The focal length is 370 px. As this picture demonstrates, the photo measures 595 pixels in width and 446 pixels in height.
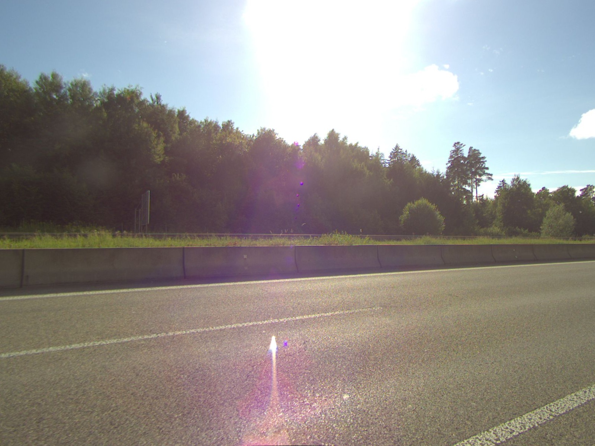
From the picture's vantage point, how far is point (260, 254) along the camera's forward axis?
11063 mm

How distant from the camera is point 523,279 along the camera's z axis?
35.1 feet

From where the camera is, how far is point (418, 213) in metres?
56.4

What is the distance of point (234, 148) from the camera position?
167ft

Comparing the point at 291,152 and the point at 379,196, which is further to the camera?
the point at 379,196

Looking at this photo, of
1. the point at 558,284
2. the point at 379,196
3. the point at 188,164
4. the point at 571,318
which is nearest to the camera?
the point at 571,318

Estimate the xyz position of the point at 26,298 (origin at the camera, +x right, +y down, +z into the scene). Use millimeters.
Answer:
(-5105, 1361, 6831)

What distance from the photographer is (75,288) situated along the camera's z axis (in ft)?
25.8

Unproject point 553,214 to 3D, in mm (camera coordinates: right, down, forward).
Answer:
(43147, -1370, 62236)

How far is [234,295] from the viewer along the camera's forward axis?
295 inches

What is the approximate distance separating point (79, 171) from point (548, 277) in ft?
137

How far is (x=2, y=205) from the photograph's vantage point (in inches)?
1256

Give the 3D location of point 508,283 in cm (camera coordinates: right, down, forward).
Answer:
(572, 159, 1000)

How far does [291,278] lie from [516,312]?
532 cm

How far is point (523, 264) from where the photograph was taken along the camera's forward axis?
49.7 feet

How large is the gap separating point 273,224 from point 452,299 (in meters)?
39.6

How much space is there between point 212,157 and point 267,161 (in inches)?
370

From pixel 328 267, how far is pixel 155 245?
17.8 ft

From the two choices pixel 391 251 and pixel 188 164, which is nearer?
pixel 391 251

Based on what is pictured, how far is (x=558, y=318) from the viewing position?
621cm

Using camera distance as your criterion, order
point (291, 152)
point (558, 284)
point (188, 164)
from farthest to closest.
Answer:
point (291, 152), point (188, 164), point (558, 284)

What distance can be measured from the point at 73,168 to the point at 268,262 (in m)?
37.2

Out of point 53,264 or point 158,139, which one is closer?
point 53,264
